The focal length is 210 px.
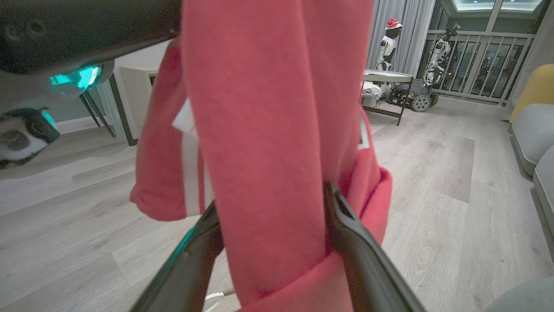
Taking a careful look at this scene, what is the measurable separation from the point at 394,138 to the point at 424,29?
2253mm

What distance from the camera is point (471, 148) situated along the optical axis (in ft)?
5.53

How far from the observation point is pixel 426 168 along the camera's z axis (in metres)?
1.35

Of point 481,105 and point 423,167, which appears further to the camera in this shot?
point 481,105

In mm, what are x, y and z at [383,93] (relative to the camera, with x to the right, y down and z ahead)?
(1559, -915, 3176)

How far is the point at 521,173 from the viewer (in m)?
1.35

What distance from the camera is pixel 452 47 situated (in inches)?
109.44

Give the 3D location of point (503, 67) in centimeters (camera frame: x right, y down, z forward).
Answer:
(291.4, -113.4, 267.3)

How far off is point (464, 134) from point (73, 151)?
10.379ft

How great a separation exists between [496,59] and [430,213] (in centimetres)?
317.2

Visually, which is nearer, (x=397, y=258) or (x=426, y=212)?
(x=397, y=258)

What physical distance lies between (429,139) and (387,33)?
6.088 feet

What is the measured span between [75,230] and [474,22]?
4.44 meters

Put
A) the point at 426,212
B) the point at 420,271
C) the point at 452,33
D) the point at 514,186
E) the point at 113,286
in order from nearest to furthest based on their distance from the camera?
the point at 113,286
the point at 420,271
the point at 426,212
the point at 514,186
the point at 452,33

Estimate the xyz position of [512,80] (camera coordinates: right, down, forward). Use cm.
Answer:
(299.4, -95.6, 264.0)

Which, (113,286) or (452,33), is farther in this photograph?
(452,33)

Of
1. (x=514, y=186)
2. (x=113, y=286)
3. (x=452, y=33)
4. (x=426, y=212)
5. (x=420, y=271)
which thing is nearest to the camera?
(x=113, y=286)

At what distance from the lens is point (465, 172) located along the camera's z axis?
1328 mm

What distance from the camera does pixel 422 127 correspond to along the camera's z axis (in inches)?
83.72

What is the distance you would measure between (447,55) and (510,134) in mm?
1186

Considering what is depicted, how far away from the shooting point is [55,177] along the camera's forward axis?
1093 mm

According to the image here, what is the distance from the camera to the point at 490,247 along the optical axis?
2.595 feet

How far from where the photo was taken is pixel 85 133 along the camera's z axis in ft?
5.44
